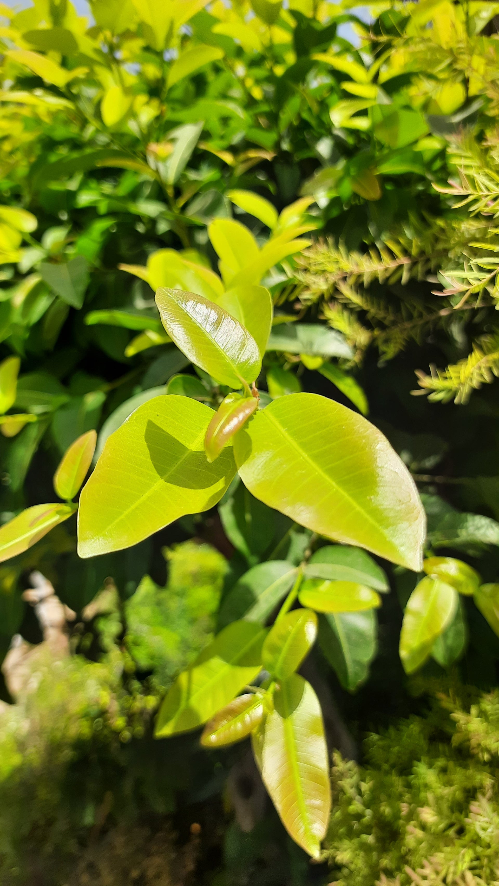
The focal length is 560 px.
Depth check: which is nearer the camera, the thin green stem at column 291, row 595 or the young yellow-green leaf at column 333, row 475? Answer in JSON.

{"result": "young yellow-green leaf"}

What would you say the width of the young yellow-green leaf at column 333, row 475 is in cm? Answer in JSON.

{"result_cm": 3.9}

